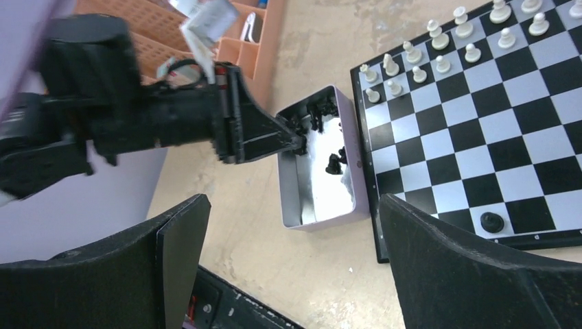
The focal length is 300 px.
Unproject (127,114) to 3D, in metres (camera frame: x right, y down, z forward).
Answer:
(-0.149, -0.049, 0.261)

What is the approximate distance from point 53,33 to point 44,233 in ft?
1.955

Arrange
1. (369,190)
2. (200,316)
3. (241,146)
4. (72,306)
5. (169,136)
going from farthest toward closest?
(200,316) → (369,190) → (241,146) → (169,136) → (72,306)

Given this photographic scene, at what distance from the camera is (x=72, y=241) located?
66.3 centimetres

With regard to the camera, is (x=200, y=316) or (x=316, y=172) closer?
(x=316, y=172)

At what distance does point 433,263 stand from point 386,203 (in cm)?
4.7

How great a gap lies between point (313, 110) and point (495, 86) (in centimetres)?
24.2

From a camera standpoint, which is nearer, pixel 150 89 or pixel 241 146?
pixel 150 89

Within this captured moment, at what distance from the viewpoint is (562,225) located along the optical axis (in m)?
0.261

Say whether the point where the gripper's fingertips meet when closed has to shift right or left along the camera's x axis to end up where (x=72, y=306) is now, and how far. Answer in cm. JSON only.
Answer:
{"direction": "left", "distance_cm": 4.3}

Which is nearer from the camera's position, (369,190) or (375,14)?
(369,190)

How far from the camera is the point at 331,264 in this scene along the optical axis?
0.406 meters

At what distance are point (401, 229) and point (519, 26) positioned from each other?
34.0 centimetres

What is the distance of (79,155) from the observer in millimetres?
250

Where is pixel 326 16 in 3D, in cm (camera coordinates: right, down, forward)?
(5.4, -28.0, 54.0)

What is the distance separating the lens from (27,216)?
597mm

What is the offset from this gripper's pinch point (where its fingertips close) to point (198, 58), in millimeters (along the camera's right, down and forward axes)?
(-88, -116, 119)

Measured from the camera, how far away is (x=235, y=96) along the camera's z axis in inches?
11.37

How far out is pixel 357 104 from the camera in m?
0.426

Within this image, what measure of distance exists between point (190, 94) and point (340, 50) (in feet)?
0.987

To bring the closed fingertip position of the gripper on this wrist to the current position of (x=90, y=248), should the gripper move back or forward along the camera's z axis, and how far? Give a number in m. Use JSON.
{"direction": "back", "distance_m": 0.068}

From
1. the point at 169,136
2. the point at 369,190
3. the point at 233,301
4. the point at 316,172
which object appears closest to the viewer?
the point at 169,136

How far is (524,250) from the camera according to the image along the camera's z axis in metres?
0.274

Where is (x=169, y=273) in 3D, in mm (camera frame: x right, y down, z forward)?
(-44, 36, 102)

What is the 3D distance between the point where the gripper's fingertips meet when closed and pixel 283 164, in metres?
0.309

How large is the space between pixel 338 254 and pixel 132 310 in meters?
0.349

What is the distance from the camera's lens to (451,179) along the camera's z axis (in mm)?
326
